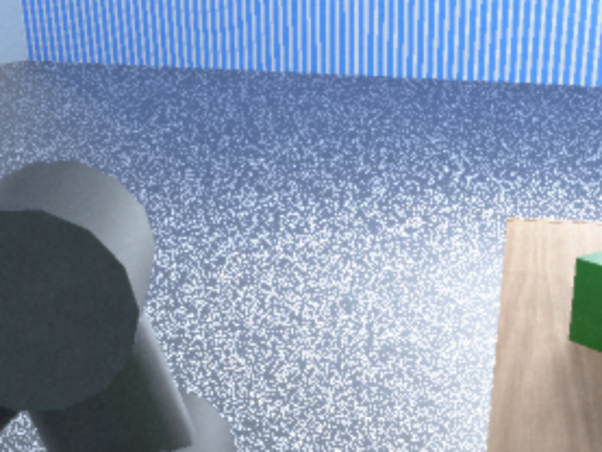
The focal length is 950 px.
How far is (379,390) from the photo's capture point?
43.28 inches

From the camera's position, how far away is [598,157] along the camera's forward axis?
241.3 cm

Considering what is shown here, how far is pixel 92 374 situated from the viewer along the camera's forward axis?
0.473m

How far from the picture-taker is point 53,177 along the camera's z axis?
518mm

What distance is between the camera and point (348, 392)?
1.096 meters
